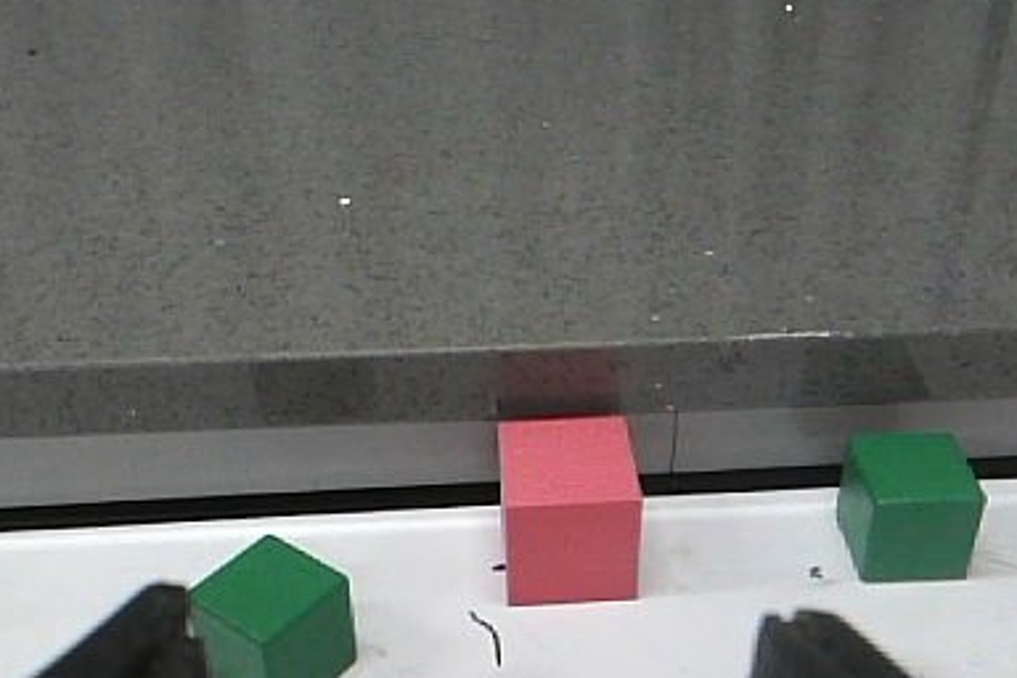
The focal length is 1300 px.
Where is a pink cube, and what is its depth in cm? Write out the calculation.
Pixel: (568, 467)
Endpoints: (566, 421), (577, 600)
Size in the image = sqrt((577 - 566)^2 + (600 - 421)^2) = 179 px
Real size ≈ 8.1 cm
Depth = focal length * real size / size in the image = 1300 * 8.1 / 179 = 58.8 cm
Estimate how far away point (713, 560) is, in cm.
60.5
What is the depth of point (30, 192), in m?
0.72
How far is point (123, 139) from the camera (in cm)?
77.7
